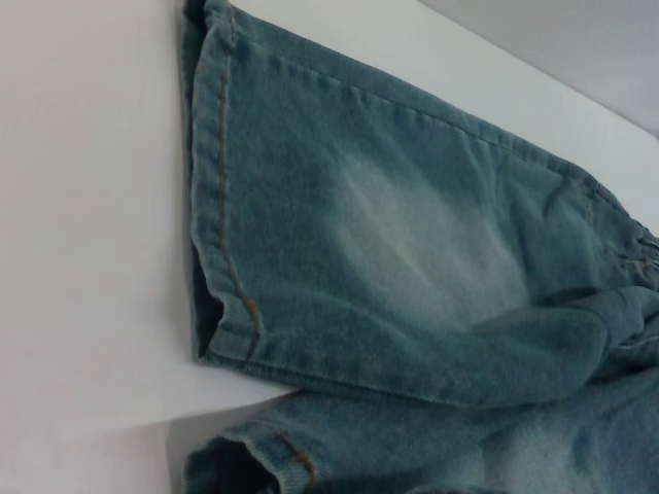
**Question:** does the camera sit more than 30 cm from the point at (533, 169)
**Answer:** yes

**Question:** What's the difference between how far the point at (577, 132) is and how far the point at (458, 69) is from the camera? I need it in centimetres. Answer in a sentence.
**Answer:** Depth difference is 13.2 cm.

**Question:** Does the point at (107, 220) lie farther from the camera than the point at (493, 455)?
**Answer:** no

**Question:** What's the camera's distance to the point at (619, 25)? I need it in centimetres. Tell me briefly.
**Answer:** Roughly 57.6 cm from the viewpoint.

**Question:** How far does the camera sit from the point at (379, 35)? I need it in centimetres. Tell me briefly.
**Answer:** 43.3 cm, roughly.

